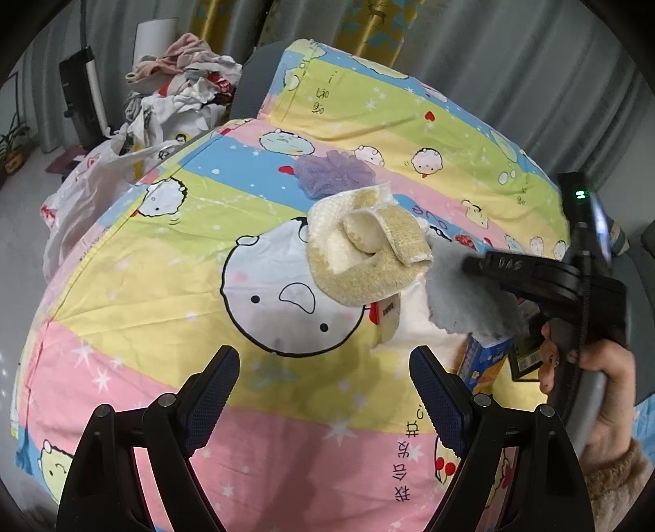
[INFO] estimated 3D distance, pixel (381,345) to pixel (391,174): 14.3 inches
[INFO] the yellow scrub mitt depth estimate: 9.5 inches
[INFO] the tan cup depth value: not in view
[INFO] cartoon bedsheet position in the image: (164,368)
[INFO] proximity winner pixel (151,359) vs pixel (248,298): pixel (151,359)
